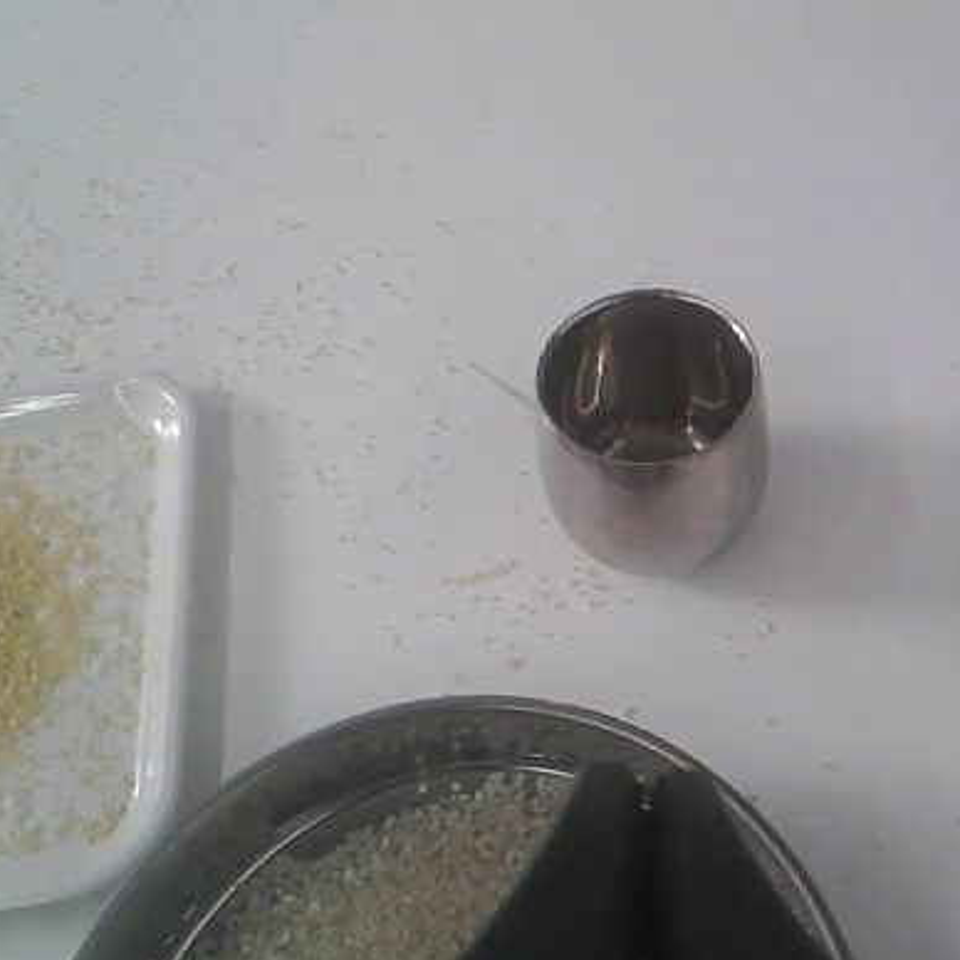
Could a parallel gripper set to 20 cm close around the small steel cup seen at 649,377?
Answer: Yes
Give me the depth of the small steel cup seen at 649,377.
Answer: 40.5 cm
